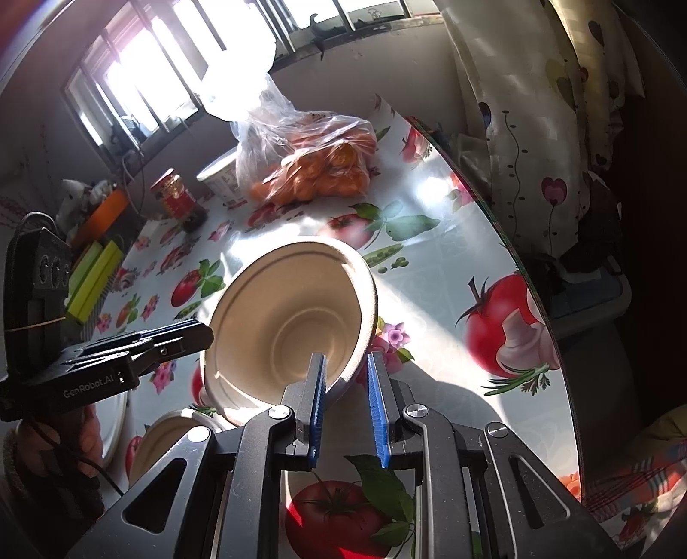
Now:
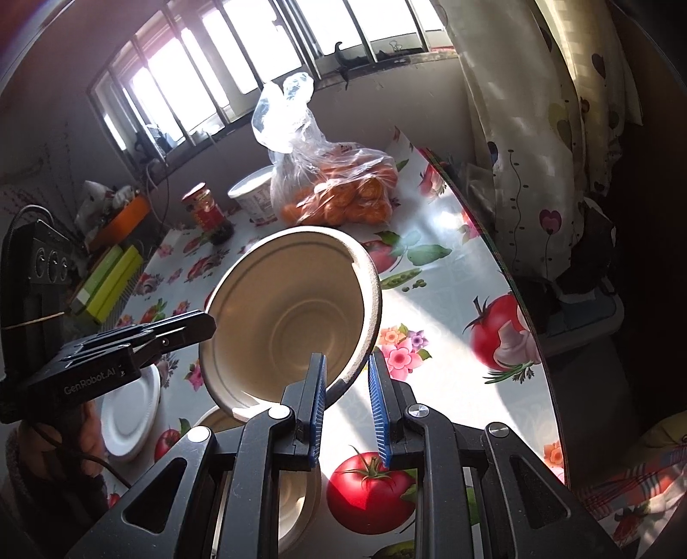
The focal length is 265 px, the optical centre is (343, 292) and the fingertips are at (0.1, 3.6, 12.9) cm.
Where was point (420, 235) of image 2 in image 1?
[402, 206]
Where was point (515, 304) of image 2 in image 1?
[523, 287]
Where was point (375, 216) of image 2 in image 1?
[348, 187]
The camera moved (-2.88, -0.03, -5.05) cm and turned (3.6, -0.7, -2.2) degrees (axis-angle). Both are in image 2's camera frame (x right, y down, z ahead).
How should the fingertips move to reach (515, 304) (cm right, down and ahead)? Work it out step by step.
Match in image 1: (523, 287)
Lens distortion: too large to triangulate
Estimated depth ≈ 18.9 cm
Right of the camera ≈ 14.5 cm
Down from the camera ≈ 1.0 cm
From the fingertips = (right, down, depth) − fingertips = (14.5, 1.0, 18.9) − (0.1, 3.6, 12.9) = (14.4, -2.6, 6.0) cm
Between the fingers? no
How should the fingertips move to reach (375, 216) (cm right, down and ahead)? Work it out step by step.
Match in image 1: (348, 187)
Lens distortion: small
With the camera's turn undone = (348, 187) rotated by (-3.6, 0.7, 2.2) degrees = (355, 206)
Disparity in x = 355 − 375 = -20 px
Pixels from centre = 355 − 343 = 12 px
Depth = (focal length × move right − pixels from centre × move ahead) / disparity = (265 × (-2.88) − 12 × (-5.05)) / (-20) = (-763.2 − (-60.6)) / (-20) = -702.6 / (-20) = 35.1 cm
Right of the camera ≈ 4.4 cm
Down from the camera ≈ -10.3 cm
From the fingertips = (right, down, depth) − fingertips = (4.4, -10.3, 35.1) − (0.1, 3.6, 12.9) = (4.3, -13.9, 22.2) cm
Between the fingers? no
